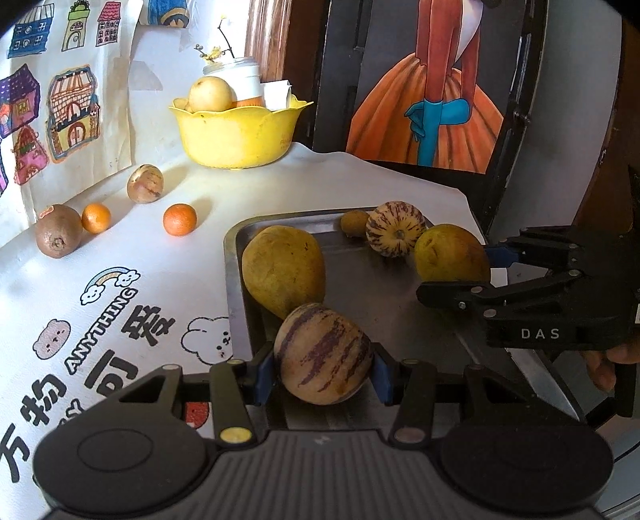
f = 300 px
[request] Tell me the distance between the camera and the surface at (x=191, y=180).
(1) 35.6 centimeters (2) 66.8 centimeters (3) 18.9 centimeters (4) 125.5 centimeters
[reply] (1) 35.6 centimeters
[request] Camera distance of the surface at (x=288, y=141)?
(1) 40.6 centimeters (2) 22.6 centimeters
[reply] (1) 40.6 centimeters
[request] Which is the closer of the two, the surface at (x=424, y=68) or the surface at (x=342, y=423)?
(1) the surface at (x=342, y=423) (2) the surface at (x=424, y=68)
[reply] (1) the surface at (x=342, y=423)
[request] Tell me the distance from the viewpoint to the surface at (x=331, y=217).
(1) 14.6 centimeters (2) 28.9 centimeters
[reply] (2) 28.9 centimeters
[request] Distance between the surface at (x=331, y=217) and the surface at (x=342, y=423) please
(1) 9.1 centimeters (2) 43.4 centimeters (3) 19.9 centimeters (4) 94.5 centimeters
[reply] (3) 19.9 centimeters
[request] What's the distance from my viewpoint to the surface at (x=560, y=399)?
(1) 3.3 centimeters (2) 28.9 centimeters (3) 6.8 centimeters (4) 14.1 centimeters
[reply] (4) 14.1 centimeters
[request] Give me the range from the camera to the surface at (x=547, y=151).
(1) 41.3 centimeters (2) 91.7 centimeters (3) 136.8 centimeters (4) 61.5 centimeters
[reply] (2) 91.7 centimeters
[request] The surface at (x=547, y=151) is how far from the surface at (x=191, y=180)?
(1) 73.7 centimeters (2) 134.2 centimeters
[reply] (2) 134.2 centimeters
